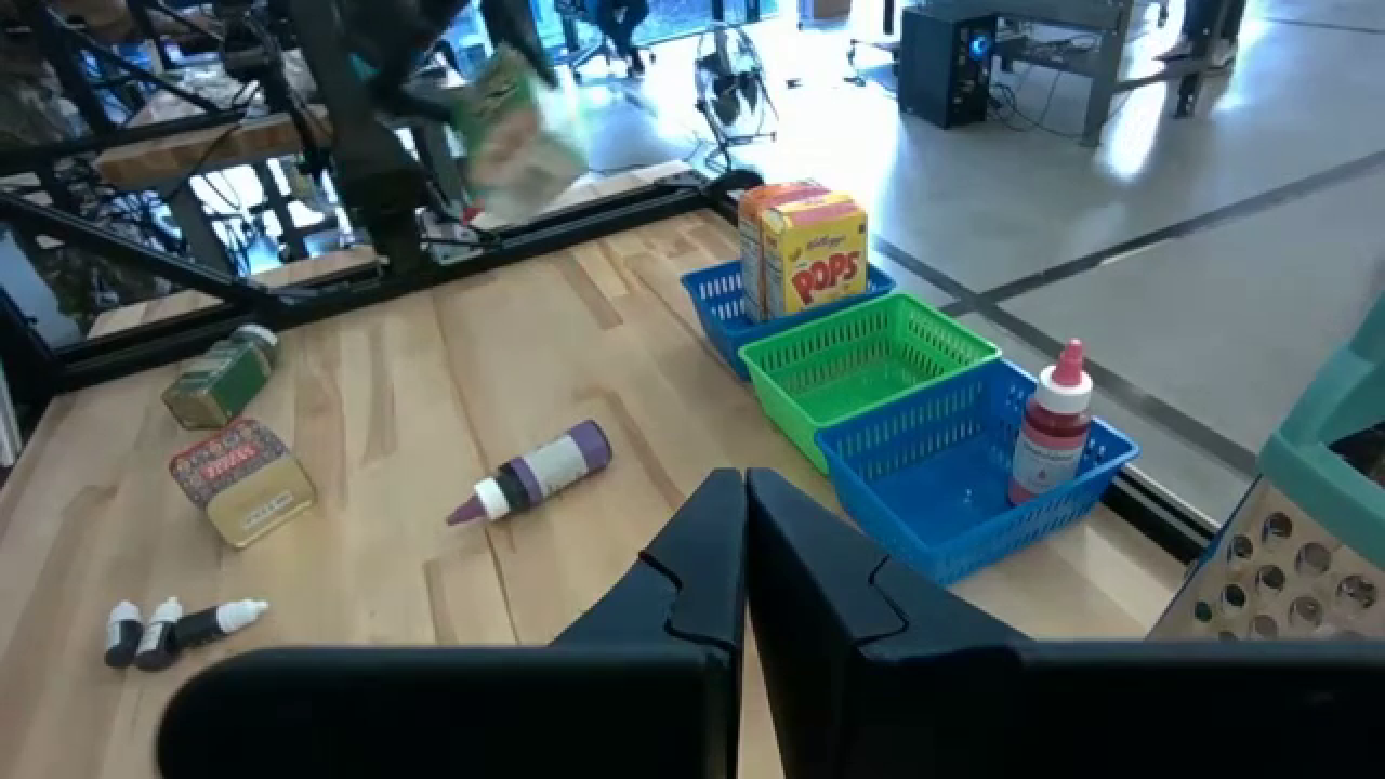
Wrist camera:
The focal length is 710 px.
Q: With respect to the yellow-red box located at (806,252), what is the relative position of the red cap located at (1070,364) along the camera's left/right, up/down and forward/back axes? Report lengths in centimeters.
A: Right: 11.6 centimeters / down: 9.0 centimeters / back: 15.6 centimeters
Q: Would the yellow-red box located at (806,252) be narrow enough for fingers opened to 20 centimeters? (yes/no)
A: Yes
